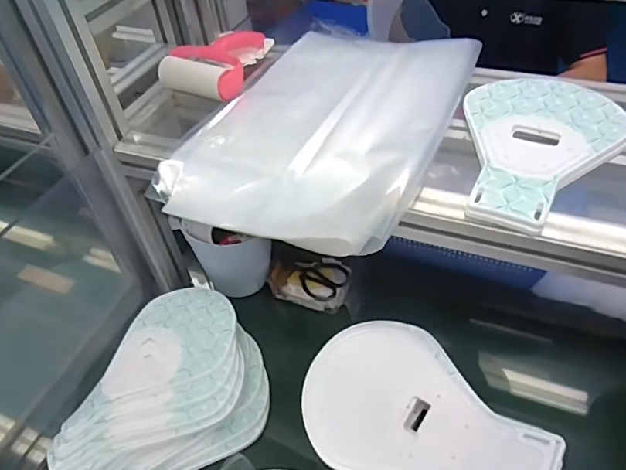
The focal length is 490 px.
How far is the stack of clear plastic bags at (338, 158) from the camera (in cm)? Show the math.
Edges: (164, 212), (481, 46)
Physical size ~ 44.1 cm
Size in the image = sqrt((481 - 164)**2 + (212 - 46)**2) = 358 px
Depth = focal length * physical size / size in the image = 490 * 44.1 / 358 = 60.4 cm
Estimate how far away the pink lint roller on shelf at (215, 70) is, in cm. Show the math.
Edges: (158, 77), (273, 45)
Physical size ~ 16.8 cm
Size in the image = sqrt((273 - 158)**2 + (77 - 45)**2) = 119 px
Depth = focal length * physical size / size in the image = 490 * 16.8 / 119 = 69.2 cm
